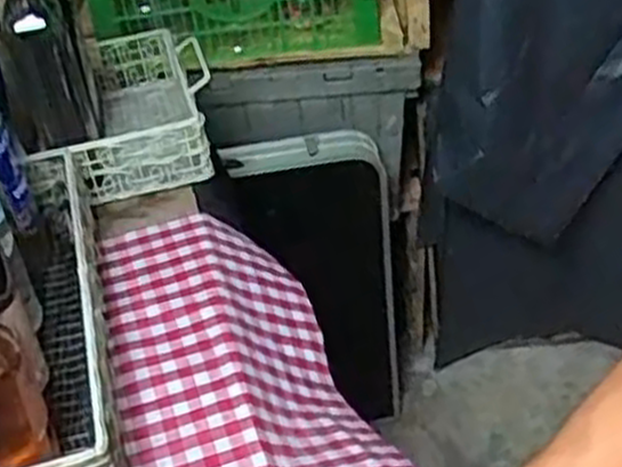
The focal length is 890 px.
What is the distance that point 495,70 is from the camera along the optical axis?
1.241m

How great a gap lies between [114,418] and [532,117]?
814mm

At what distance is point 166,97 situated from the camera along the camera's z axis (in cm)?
114.3

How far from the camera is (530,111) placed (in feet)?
4.257

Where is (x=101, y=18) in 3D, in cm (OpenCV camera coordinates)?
(-27.9, -28.5, 118.8)

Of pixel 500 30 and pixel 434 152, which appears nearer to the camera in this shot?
pixel 500 30

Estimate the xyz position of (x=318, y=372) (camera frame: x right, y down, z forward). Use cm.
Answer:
(0.8, 13.0, 84.5)

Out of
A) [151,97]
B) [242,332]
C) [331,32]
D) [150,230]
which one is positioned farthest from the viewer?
[331,32]

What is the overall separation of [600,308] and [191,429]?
0.999m

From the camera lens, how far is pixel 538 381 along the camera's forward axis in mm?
1661

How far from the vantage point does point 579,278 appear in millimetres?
1492

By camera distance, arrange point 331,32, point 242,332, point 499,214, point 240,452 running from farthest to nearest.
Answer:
point 499,214 → point 331,32 → point 242,332 → point 240,452

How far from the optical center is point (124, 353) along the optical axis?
78.3 cm

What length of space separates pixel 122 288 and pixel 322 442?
24.1 cm

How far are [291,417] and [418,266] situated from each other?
0.773m

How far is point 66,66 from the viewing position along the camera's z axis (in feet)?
2.985

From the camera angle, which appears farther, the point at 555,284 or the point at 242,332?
the point at 555,284

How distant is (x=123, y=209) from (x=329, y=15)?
0.468 meters

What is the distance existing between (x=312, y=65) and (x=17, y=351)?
73.8 centimetres

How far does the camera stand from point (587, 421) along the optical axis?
0.434 m

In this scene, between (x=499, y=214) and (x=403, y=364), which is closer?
(x=499, y=214)

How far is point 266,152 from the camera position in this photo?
1255mm

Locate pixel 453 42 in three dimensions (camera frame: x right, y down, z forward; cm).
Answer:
(20.2, -27.0, 124.5)
